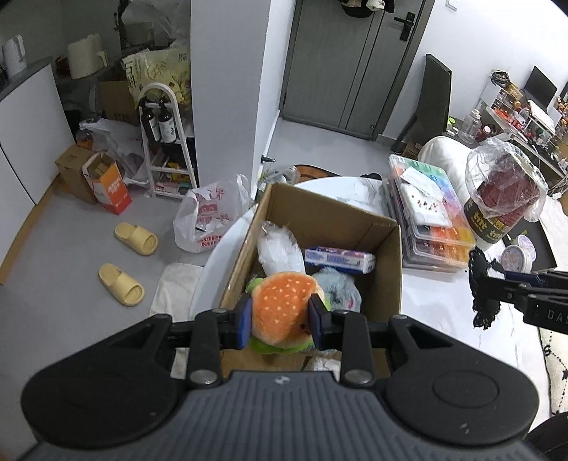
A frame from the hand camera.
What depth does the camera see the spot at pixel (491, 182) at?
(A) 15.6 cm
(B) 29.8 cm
(B) 29.8 cm

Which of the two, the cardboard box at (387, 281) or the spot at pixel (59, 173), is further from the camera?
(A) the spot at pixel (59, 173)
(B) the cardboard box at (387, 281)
(A) the spot at pixel (59, 173)

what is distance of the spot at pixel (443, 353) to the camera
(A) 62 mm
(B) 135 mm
(A) 62 mm

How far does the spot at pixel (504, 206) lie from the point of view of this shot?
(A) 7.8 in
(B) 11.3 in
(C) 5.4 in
(B) 11.3 in

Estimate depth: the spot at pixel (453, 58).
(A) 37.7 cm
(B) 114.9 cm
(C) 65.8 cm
(B) 114.9 cm

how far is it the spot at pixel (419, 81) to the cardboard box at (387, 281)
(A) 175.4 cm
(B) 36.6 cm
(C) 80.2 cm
(A) 175.4 cm

